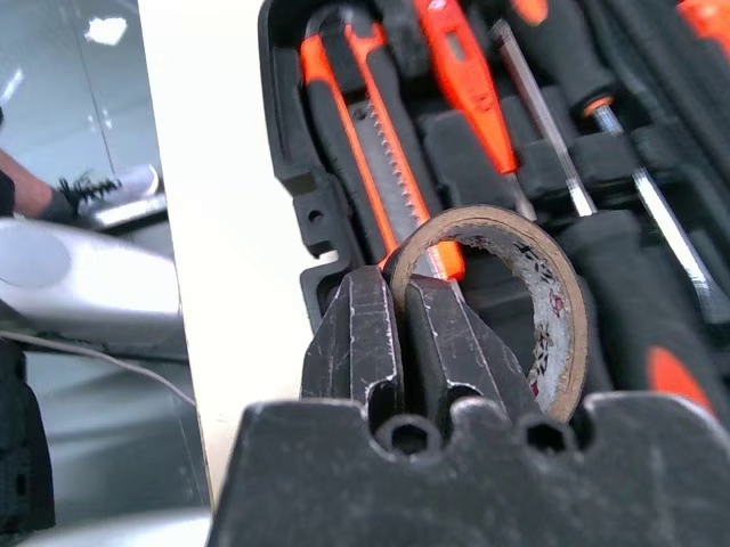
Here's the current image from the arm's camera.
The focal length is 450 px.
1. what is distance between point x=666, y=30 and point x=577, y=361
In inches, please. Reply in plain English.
~5.8 inches
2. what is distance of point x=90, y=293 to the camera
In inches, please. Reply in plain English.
Its depth is about 13.6 inches.
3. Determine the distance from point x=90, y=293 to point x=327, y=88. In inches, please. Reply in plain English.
About 10.7 inches.
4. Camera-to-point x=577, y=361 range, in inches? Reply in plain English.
That's 3.7 inches.
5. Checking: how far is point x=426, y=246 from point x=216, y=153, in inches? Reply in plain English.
About 5.5 inches, straight-line.
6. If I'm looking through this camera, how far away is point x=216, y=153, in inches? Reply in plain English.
I'd estimate 7.8 inches.
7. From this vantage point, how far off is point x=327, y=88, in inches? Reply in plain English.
7.2 inches or so.
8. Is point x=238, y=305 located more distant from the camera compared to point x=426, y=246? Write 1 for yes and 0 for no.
1
